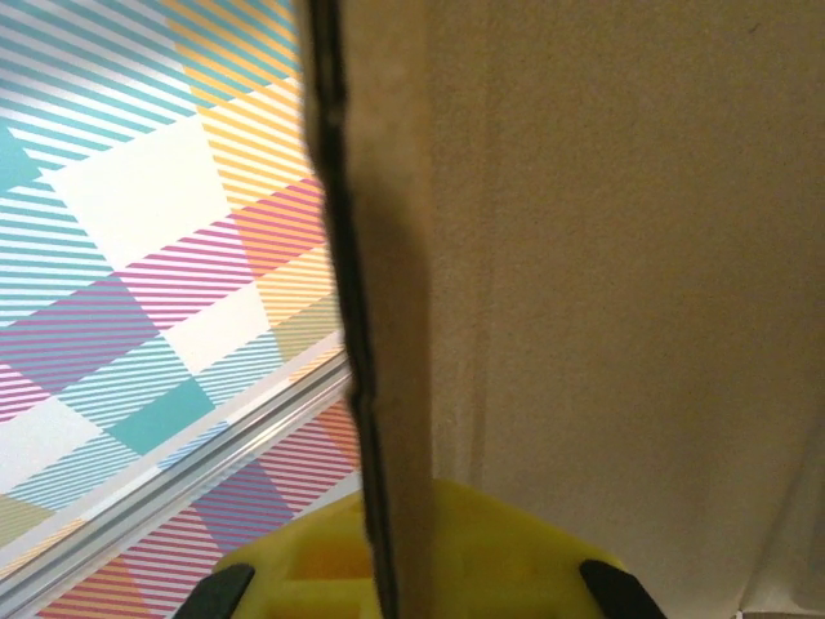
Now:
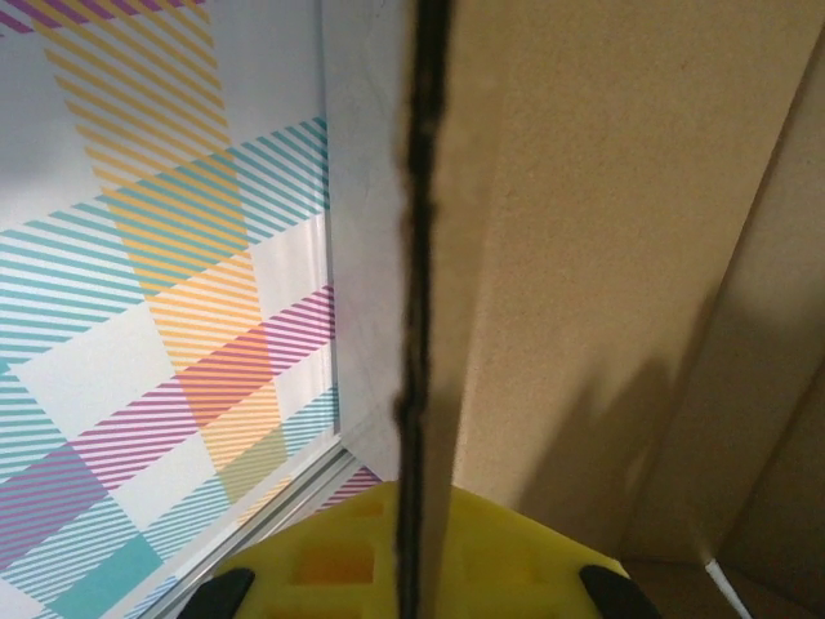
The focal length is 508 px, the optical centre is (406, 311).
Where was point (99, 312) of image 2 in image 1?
[145, 120]
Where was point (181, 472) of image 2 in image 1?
[235, 322]
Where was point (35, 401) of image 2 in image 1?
[75, 219]
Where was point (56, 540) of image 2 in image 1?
[110, 372]
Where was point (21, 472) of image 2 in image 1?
[66, 297]
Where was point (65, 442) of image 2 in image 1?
[111, 272]
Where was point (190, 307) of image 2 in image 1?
[251, 132]
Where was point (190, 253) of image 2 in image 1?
[253, 57]
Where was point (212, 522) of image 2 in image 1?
[264, 377]
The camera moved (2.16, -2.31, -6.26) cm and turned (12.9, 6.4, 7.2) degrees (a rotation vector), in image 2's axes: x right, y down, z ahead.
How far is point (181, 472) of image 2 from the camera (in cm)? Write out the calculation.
In image 1: (235, 322)
Lens distortion: small
Without the rotation = (235, 322) rotated by (-12.9, -6.4, -7.2) degrees = (172, 469)
Disparity in x = 172 − 181 = -9 px, too small to triangulate
Estimated depth ≈ 49.5 cm
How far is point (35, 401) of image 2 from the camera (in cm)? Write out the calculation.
In image 1: (75, 219)
Lens distortion: small
Without the rotation = (75, 219) rotated by (-12.9, -6.4, -7.2) degrees = (-12, 380)
Disparity in x = -12 − 35 = -47 px
Pixels from centre = -12 − 406 = -418 px
Depth = (focal length × move right − pixels from centre × move ahead) ÷ disparity = (508 × 2.16 − (-418) × (-6.26)) ÷ (-47) = (1097.28 − 2616.68) ÷ (-47) = -1519.4 ÷ (-47) = 32.3 cm
